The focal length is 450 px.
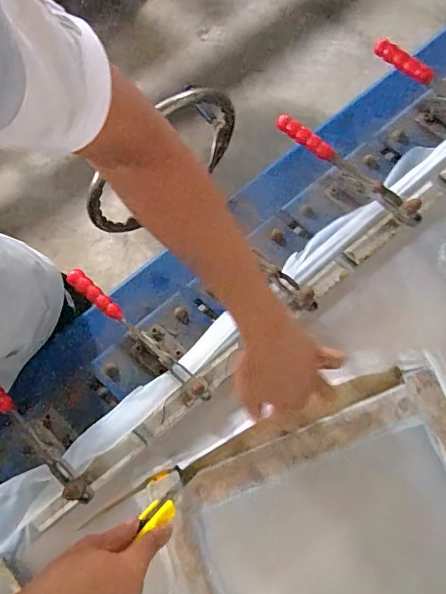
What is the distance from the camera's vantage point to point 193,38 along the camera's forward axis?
4.917ft

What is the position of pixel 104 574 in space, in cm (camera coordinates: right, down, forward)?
(-9.5, 22.3, 36.5)

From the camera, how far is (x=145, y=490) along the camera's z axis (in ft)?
1.71

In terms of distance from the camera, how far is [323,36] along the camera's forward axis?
147.5 centimetres

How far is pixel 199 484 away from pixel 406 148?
511 millimetres

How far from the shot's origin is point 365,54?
1.43 m

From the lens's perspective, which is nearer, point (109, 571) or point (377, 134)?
point (109, 571)

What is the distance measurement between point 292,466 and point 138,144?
1.273ft

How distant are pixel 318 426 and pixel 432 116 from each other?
0.43m

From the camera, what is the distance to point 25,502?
531 mm

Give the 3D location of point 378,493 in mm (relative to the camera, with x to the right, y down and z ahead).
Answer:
(179, 227, 530)

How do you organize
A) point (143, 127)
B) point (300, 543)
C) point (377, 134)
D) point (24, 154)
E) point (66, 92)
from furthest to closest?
point (24, 154) → point (377, 134) → point (300, 543) → point (143, 127) → point (66, 92)

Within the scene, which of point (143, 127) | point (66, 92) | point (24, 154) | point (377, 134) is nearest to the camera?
point (66, 92)

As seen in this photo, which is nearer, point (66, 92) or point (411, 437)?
point (66, 92)

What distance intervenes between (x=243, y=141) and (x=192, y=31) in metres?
0.42

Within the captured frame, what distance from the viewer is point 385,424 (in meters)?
0.54

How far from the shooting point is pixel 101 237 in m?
1.34

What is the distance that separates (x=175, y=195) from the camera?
1.236ft

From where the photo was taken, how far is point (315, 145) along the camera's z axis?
564 mm

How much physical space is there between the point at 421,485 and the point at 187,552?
10.91 inches

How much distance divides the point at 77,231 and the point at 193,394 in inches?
38.46

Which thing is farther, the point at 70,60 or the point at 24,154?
the point at 24,154

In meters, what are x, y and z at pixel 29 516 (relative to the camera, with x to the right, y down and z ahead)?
(-0.211, 0.239, 0.493)
